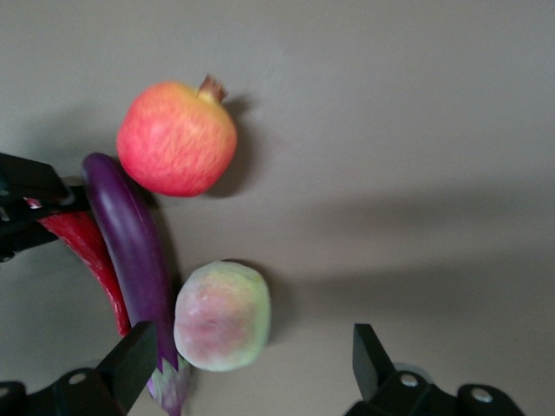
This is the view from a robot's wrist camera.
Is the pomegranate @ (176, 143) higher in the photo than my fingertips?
Yes.
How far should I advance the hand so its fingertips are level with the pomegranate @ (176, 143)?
5.5 cm more.
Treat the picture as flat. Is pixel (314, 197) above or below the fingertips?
Pixel (314, 197) appears above the fingertips in the picture.
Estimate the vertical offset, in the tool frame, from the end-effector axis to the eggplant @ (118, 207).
5.0 cm up in the wrist view.
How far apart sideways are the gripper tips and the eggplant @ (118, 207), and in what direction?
Looks like 11.1 cm left.
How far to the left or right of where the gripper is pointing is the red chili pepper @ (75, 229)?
Should be 14.8 cm left.
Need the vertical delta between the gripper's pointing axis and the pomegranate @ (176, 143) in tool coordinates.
A correction of 9.5 cm up.
